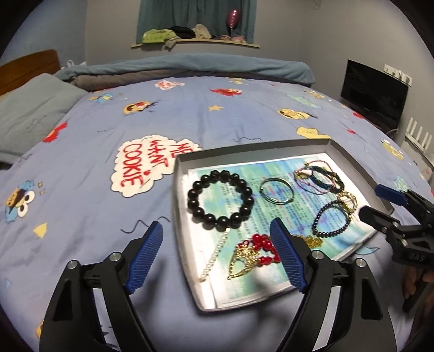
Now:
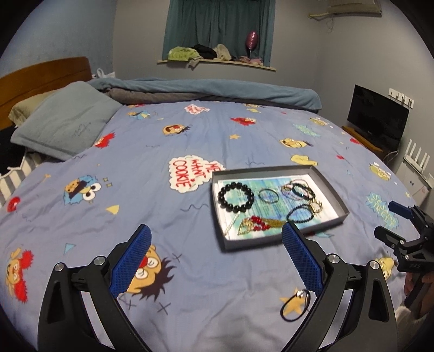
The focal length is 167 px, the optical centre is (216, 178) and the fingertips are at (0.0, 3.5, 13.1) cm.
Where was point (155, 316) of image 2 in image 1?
out of view
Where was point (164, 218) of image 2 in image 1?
[98, 247]
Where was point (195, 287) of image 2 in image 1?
out of view
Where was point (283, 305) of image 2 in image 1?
out of view
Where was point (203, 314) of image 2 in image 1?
out of view
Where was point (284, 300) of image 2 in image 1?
out of view
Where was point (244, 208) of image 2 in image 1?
[237, 219]
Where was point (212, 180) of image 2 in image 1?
[177, 170]
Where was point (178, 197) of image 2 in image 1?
[121, 205]
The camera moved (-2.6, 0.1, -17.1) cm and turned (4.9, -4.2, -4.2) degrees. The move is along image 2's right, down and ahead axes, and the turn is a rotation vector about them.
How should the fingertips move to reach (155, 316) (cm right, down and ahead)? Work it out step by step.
Match in image 1: out of view, so can't triangulate
Estimated depth ≈ 16.2 cm
Right of the camera ≈ -8.6 cm
Down from the camera ≈ 19.2 cm
From the fingertips = (right, down, depth) - fingertips = (-8.6, 19.2, 16.2) - (0.0, 3.5, 13.1) = (-8.6, 15.7, 3.1) cm
Between the fingers? no
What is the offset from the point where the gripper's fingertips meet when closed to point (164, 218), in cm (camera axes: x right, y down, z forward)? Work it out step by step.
Match in image 1: (98, 247)
Lens distortion: too large to triangulate
Estimated depth ≈ 31.3 cm
Right of the camera ≈ -10.3 cm
Down from the camera ≈ 7.9 cm
From the fingertips = (right, down, depth) - fingertips = (-10.3, 7.9, 31.3) - (0.0, 3.5, 13.1) = (-10.3, 4.4, 18.2) cm
Between the fingers? no
